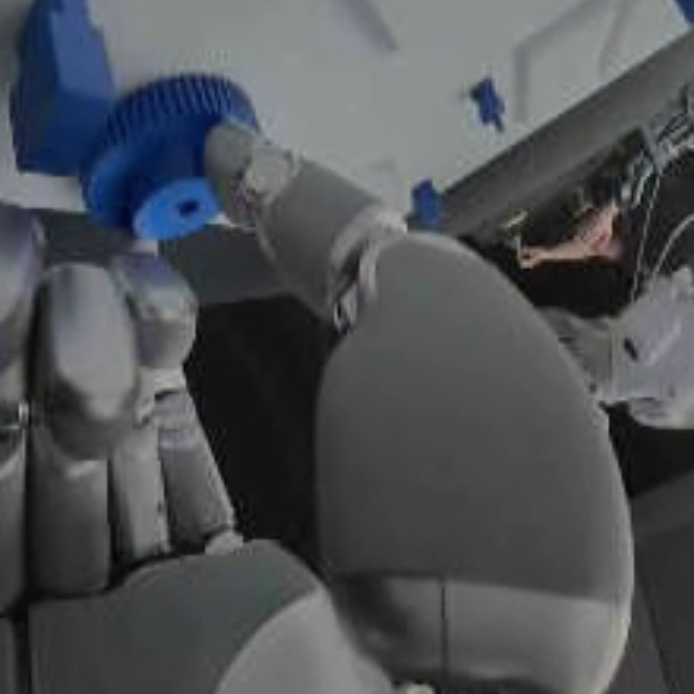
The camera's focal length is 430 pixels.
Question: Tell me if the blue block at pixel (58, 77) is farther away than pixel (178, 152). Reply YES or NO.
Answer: NO

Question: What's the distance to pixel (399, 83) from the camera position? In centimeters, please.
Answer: 16.2 centimeters

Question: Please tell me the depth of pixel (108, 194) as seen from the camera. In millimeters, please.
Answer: 103 millimeters

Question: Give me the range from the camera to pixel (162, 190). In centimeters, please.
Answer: 10.3 centimeters

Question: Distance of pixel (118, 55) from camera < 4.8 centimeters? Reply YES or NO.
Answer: NO

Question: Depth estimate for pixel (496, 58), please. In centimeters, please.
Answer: 17.9 centimeters

